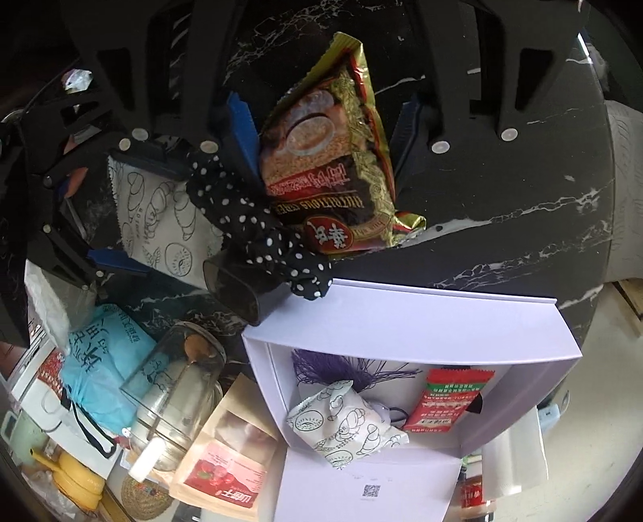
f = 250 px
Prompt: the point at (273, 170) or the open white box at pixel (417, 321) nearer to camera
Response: point at (273, 170)

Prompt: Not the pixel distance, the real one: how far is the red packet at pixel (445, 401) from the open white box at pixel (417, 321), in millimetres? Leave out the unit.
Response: 119

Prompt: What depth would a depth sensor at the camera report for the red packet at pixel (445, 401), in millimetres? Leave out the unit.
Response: 179

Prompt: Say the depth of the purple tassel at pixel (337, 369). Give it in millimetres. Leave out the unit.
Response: 211

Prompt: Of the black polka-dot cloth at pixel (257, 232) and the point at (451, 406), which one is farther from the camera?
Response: point at (451, 406)

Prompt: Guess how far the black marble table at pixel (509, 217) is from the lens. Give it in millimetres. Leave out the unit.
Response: 117

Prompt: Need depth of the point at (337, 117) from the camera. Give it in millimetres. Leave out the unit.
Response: 74

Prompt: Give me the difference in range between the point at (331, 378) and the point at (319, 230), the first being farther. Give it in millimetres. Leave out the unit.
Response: 112

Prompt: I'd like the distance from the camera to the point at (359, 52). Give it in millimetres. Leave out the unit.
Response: 60

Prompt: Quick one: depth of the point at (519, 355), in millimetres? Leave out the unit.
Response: 100

